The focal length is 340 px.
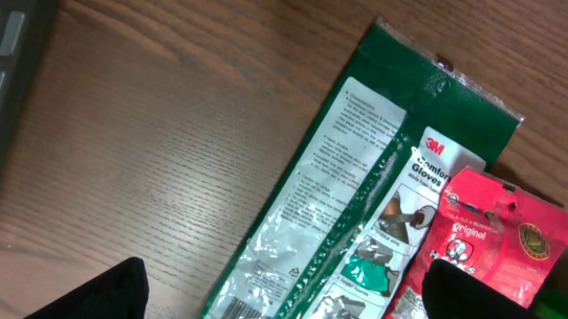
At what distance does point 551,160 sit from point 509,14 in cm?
12.1

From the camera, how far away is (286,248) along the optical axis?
0.882 ft

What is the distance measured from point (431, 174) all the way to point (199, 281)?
205 mm

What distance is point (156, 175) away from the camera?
0.862 feet

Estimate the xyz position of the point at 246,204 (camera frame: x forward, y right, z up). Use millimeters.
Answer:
(270, -30, -36)

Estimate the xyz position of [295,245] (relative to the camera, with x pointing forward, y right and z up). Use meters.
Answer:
(0.268, 0.009, -0.067)

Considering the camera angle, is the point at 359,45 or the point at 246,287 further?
the point at 246,287

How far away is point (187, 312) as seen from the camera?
0.953 feet

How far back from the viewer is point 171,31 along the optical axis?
240 mm

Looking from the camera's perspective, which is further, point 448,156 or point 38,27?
point 448,156

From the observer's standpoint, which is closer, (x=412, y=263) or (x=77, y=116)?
(x=77, y=116)

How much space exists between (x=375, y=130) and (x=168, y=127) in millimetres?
154

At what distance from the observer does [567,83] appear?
0.847ft

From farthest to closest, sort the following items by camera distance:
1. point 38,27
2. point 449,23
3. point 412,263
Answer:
point 412,263, point 449,23, point 38,27

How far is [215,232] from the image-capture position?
27.5 centimetres

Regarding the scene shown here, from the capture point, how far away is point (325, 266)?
26.9 centimetres

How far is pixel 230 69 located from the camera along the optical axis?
0.811 ft

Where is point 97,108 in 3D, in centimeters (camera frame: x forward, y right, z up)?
(25.0, -13.8, 3.8)

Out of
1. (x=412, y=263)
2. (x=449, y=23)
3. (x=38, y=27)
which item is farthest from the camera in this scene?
(x=412, y=263)

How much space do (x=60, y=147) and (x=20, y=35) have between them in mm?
90

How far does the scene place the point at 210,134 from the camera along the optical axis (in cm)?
25.7

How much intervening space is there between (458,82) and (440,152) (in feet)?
0.178

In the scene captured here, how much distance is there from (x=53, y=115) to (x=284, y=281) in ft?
0.711
